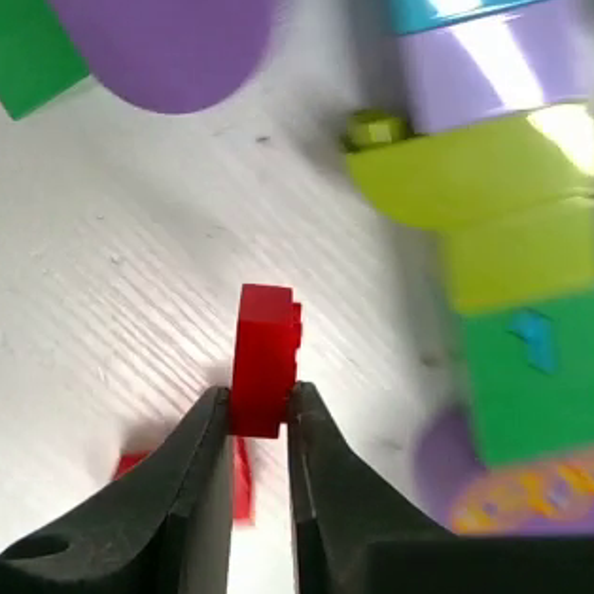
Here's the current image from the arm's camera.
the thin red lego at (x=271, y=316) length estimate: 2.8 centimetres
depth at the thin red lego at (x=271, y=316): 13.6 centimetres
width across the thin red lego at (x=271, y=316): 1.1 centimetres
